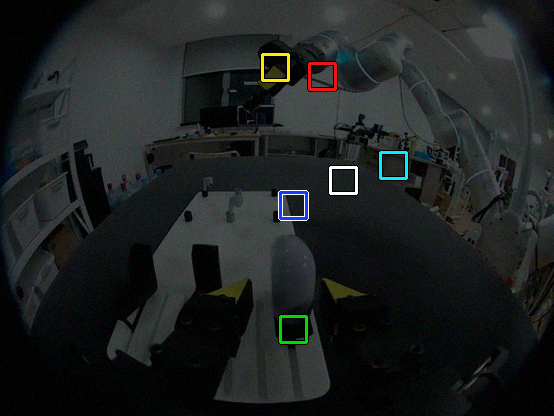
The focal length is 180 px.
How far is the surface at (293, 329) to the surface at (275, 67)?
~0.318 m.

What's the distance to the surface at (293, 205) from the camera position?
~0.290 m.

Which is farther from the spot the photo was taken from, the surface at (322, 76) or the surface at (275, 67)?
The surface at (322, 76).

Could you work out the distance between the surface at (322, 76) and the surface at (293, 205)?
~2.732 m.

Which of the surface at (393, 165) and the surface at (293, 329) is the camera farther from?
The surface at (393, 165).

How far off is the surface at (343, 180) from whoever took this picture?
~0.434 m.

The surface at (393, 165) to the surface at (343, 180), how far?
~1.516 m.

